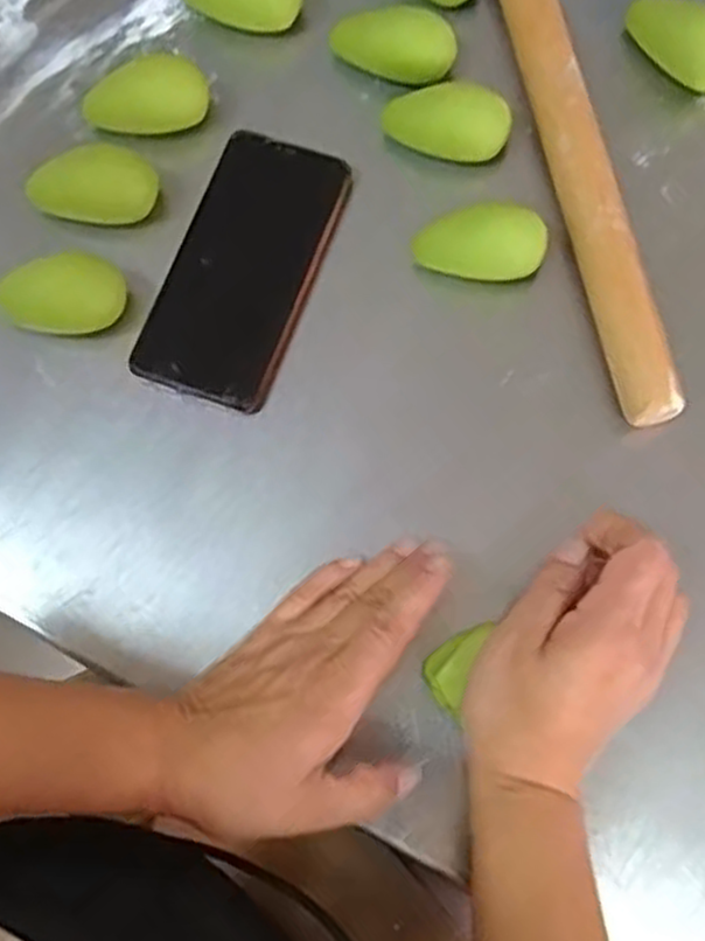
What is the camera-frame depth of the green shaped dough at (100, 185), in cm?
47.8
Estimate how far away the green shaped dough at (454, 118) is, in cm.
49.3
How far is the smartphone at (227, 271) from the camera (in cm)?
48.0
